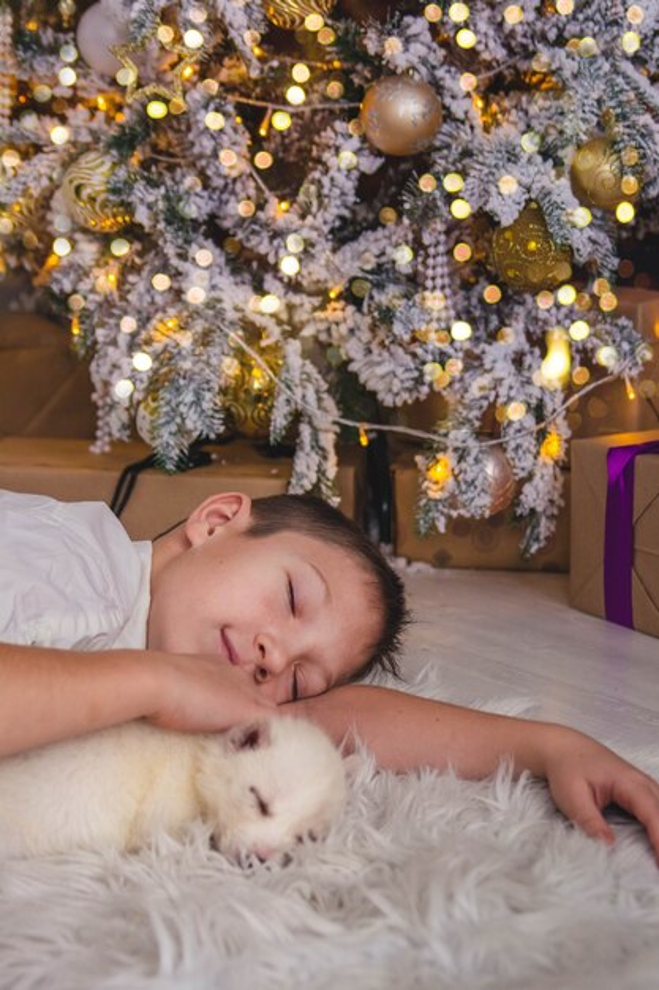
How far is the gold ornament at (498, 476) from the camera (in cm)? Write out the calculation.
Edge pixels: (496, 446), (502, 512)
Physical span ≈ 10.6 cm
Span in the image = √((502 - 496)² + (512 - 446)²) = 66 px
Focal length ≈ 1110 px
Distance = focal length · physical span / span in the image = 1110 · 10.6 / 66 = 178.3 cm
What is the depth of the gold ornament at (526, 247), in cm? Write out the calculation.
Edge pixels: (506, 226), (553, 289)
Physical span ≈ 11.8 cm
Span in the image = √((553 - 506)² + (289 - 226)²) = 79 px
Distance = focal length · physical span / span in the image = 1110 · 11.8 / 79 = 165.8 cm
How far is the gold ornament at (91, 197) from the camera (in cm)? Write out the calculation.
Edge pixels: (85, 152), (111, 233)
Physical span ≈ 13.3 cm
Span in the image = √((111 - 85)² + (233 - 152)²) = 85 px
Distance = focal length · physical span / span in the image = 1110 · 13.3 / 85 = 173.7 cm
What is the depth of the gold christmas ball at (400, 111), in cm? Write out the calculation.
Edge pixels: (359, 116), (442, 116)
Physical span ≈ 12.1 cm
Span in the image = 442 - 359 = 83 px
Distance = focal length · physical span / span in the image = 1110 · 12.1 / 83 = 161.8 cm
